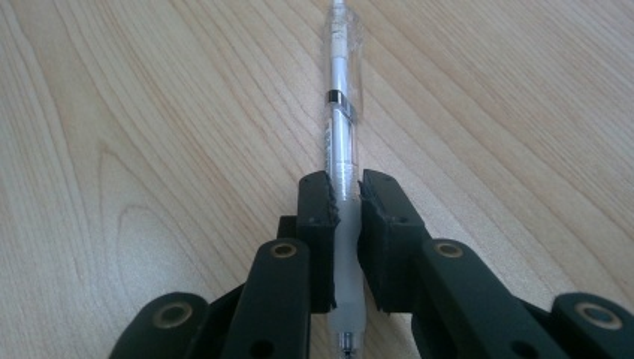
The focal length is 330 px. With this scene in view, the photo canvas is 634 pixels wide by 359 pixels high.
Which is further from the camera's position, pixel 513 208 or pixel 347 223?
pixel 513 208

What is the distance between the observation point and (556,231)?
10.8 centimetres

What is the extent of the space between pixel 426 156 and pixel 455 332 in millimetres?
78

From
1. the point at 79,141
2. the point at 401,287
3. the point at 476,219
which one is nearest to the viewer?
the point at 401,287

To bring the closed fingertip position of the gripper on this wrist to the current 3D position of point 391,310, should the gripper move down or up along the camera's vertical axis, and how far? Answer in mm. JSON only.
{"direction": "down", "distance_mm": 23}

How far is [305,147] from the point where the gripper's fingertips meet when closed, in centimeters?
2.6

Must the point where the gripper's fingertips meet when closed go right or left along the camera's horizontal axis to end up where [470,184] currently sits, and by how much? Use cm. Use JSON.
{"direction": "right", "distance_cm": 4.6}

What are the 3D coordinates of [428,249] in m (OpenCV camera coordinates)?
(0.024, 0.015, 0.068)

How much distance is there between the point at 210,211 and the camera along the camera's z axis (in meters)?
0.118

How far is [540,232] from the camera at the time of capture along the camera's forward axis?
4.25 inches

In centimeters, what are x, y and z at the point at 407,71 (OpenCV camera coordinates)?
(3.8, -4.5, 13.4)

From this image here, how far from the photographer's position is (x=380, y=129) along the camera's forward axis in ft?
0.411

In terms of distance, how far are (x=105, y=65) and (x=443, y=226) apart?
0.518 ft

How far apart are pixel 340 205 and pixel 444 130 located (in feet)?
0.195

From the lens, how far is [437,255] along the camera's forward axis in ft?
0.219

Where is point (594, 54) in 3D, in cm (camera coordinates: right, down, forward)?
(11.3, -5.1, 13.1)

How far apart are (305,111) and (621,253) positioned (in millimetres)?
117

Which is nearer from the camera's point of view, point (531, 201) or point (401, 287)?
point (401, 287)

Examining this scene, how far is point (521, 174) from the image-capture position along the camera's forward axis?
11.6cm

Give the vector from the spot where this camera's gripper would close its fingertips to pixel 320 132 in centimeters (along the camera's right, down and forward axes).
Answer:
(-0.7, -2.5, 1.4)

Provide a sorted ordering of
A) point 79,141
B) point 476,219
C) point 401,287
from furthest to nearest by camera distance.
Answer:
point 79,141, point 476,219, point 401,287

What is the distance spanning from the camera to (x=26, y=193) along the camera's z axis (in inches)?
4.91

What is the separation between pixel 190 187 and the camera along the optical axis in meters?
0.121

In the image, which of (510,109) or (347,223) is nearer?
(347,223)

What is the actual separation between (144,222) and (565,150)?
0.511ft

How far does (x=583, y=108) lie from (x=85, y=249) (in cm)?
19.2

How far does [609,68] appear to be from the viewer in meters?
0.129
